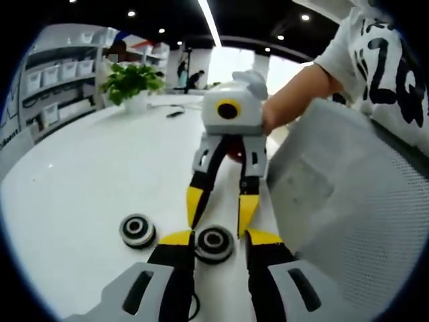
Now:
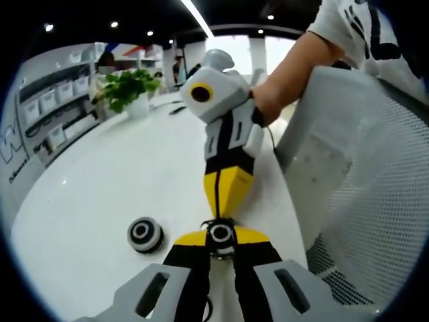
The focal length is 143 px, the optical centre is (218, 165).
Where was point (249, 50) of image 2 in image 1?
[252, 66]
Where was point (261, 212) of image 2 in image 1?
hidden
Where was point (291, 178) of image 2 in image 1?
[276, 196]
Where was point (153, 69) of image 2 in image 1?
[156, 67]
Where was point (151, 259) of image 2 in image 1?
[141, 255]
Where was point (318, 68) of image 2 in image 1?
[317, 100]
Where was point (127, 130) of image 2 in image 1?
[123, 124]
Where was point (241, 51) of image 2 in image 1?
[245, 66]
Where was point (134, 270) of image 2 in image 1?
[123, 264]
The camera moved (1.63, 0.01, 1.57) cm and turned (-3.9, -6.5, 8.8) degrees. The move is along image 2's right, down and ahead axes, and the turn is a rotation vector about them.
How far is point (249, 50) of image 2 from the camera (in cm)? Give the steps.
Same point in image 1: (252, 66)
Lens distortion: too large to triangulate
Estimated depth ~ 334.0 cm
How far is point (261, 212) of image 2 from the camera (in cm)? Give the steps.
Same point in image 1: hidden, so can't triangulate
Estimated depth ~ 15.6 cm
